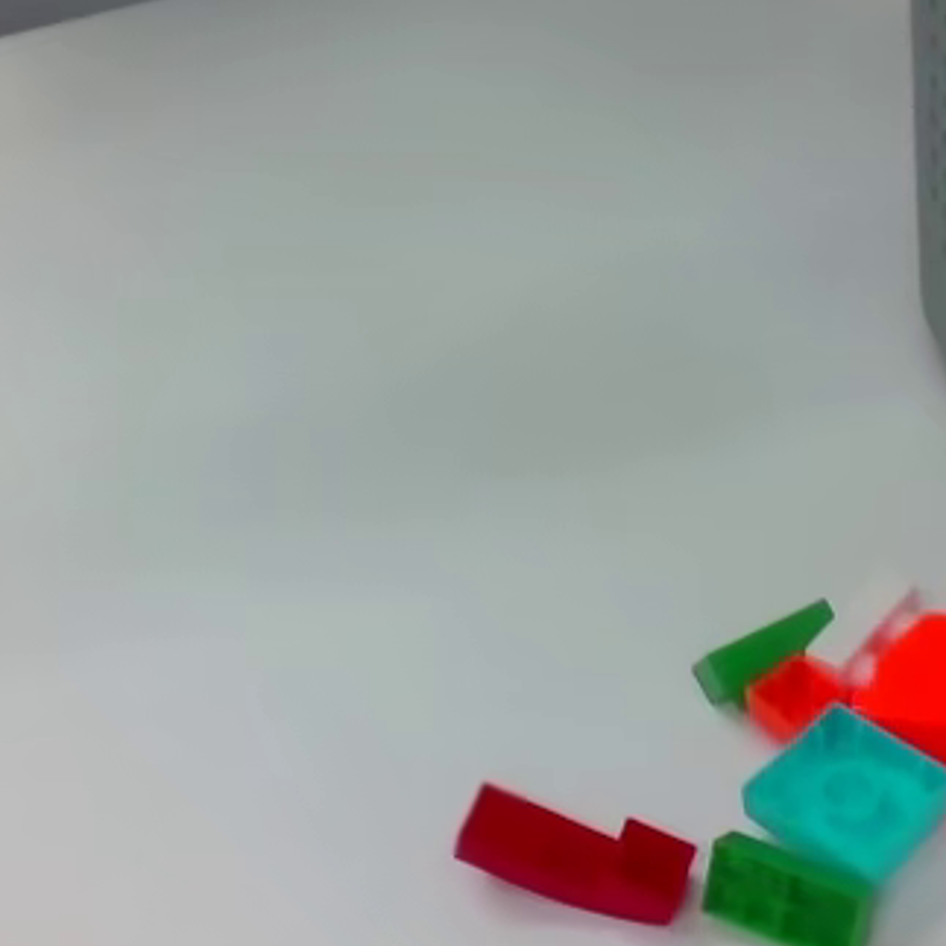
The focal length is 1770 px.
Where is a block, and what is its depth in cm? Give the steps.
Pixel: (853, 798)
Edge pixels: (782, 754), (921, 840)
Span in pixels = sqrt((921 - 782)^2 + (840 - 754)^2) = 163 px
True span: about 3.3 cm
Depth = focal length * true span / span in pixels = 1770 * 3.3 / 163 = 35.8 cm
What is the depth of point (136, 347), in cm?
55.8
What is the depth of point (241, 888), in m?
0.39
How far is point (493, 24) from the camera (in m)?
0.68
